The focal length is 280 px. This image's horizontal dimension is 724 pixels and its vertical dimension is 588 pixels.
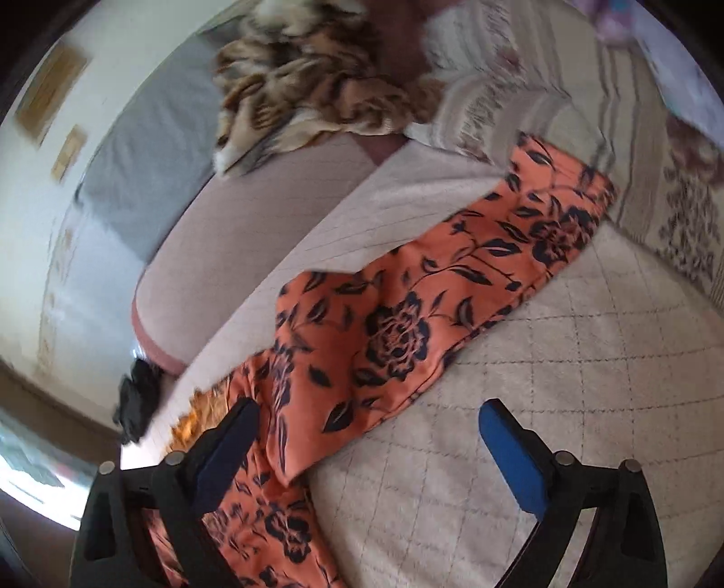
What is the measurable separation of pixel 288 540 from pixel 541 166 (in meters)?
0.377

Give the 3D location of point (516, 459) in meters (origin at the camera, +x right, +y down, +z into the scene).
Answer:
(0.049, 0.046, 0.073)

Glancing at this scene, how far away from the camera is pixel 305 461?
15.9 centimetres

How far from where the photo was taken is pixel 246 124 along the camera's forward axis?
1.133 ft

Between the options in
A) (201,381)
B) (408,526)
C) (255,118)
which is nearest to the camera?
(408,526)

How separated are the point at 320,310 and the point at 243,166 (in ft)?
1.290

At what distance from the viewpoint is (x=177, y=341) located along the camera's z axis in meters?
0.533

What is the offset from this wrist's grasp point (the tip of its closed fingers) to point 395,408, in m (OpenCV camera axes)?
(0.017, 0.022, 0.043)

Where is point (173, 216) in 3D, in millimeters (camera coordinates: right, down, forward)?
(-453, -237, 501)

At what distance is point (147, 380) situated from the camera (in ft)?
1.688

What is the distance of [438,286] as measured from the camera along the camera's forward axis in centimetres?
18.4

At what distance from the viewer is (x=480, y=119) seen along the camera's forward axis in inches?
9.97

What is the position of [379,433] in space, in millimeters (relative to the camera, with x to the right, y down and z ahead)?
(8, 79, 178)

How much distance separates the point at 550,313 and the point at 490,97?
0.265 m

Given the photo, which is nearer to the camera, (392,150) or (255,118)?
(255,118)

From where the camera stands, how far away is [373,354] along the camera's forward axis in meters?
0.195

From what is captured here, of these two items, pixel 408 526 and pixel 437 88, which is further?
pixel 437 88

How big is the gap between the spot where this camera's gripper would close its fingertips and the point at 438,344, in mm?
61

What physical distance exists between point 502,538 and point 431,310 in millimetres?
147

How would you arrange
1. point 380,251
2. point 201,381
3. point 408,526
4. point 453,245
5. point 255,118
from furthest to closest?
point 201,381, point 255,118, point 380,251, point 453,245, point 408,526

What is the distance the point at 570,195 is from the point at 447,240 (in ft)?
0.364

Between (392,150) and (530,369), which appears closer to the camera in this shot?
(530,369)

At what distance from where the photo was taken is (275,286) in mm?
384

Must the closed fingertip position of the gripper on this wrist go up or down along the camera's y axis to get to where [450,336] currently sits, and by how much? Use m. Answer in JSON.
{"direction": "up", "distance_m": 0.025}

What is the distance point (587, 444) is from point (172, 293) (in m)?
0.660

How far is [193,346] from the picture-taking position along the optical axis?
0.550 metres

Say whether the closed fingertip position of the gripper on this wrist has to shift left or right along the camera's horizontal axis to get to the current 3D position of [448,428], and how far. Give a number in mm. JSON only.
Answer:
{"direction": "right", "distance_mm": 47}
